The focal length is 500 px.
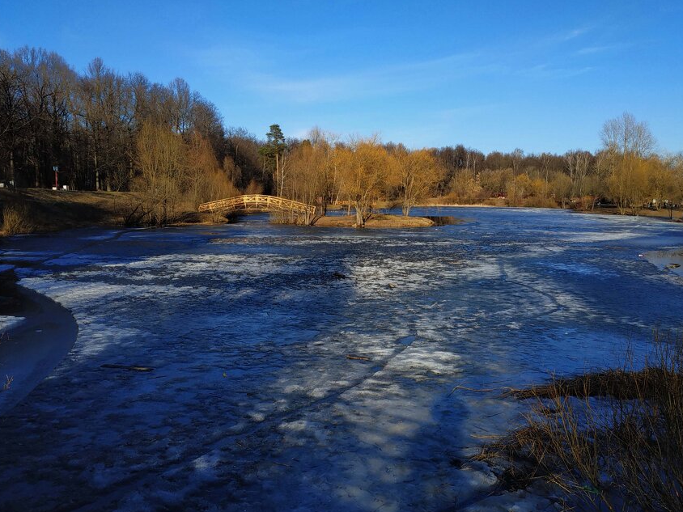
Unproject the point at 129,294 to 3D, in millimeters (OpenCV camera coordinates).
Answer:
(-5315, 967, 12741)

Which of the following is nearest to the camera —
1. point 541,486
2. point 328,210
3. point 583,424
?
point 541,486

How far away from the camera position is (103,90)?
60.9 meters

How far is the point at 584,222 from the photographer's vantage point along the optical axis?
163 ft

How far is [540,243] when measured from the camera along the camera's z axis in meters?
29.2

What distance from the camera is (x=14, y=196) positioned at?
35.0 metres

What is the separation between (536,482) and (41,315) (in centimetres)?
1007

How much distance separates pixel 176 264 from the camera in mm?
18995

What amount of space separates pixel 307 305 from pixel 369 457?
7.12 meters

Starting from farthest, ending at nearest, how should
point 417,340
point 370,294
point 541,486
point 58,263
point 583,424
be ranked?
1. point 58,263
2. point 370,294
3. point 417,340
4. point 583,424
5. point 541,486

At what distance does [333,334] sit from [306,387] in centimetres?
266

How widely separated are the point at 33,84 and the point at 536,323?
60024 mm

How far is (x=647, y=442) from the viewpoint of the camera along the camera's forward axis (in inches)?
158

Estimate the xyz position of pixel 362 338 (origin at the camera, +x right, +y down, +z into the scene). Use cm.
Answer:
(38, 144, 869)

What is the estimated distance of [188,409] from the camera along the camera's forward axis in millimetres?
5622

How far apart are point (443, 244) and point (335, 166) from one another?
18908 millimetres

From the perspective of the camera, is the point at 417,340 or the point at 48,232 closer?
the point at 417,340

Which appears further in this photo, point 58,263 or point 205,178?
point 205,178

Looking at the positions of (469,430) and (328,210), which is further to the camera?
(328,210)

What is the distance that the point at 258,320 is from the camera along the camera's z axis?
32.7ft

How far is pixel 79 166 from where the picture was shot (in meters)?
58.7

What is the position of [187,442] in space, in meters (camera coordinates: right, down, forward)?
(-1.50, 1.82, 4.84)

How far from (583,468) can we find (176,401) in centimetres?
436
